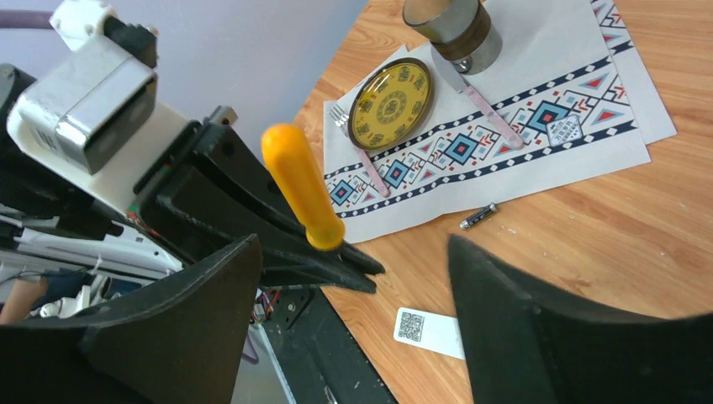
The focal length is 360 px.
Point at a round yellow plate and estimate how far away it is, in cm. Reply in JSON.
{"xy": [389, 108], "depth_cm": 53.6}
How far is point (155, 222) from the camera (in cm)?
16.9
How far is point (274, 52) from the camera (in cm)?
71.6
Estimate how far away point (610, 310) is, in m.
0.072
